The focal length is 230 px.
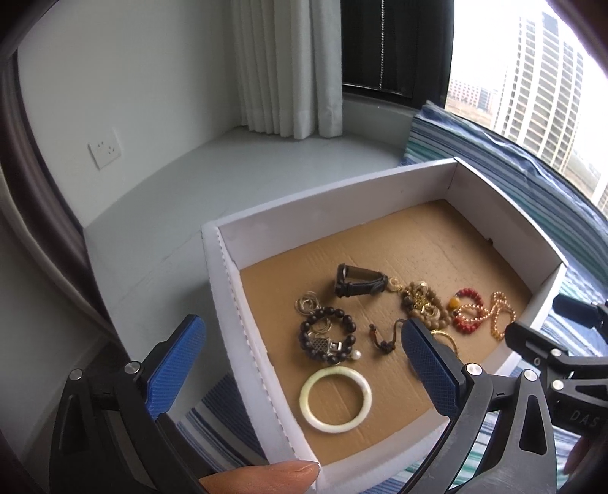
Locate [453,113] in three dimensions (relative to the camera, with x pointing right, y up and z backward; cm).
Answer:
(47.4, 42.9, -52.4)

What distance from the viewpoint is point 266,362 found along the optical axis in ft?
0.731

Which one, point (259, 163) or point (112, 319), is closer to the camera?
point (112, 319)

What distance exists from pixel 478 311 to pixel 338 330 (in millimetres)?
215

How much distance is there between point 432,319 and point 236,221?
11.04 inches

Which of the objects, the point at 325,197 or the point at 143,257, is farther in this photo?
the point at 143,257

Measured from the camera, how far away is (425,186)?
15.30 inches

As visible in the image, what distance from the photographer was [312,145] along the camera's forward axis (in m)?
0.621

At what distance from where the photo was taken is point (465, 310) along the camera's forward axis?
272mm

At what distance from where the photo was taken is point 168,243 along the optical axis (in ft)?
1.308

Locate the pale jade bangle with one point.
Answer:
[336,397]

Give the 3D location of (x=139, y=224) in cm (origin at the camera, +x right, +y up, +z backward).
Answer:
(-37.5, 6.1, -44.6)

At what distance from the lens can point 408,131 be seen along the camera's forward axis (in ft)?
1.790

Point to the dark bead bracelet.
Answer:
[327, 338]

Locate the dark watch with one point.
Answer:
[359, 285]

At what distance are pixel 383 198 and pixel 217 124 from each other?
0.660m

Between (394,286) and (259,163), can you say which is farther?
(259,163)

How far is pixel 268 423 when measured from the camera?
0.132 meters

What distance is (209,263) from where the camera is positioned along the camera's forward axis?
0.752 ft

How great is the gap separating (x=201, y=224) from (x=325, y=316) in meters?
0.299
